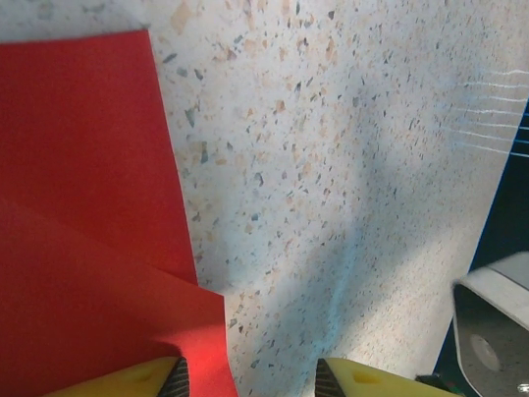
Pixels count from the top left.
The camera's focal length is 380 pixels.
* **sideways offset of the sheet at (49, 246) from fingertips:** Left 33 millimeters
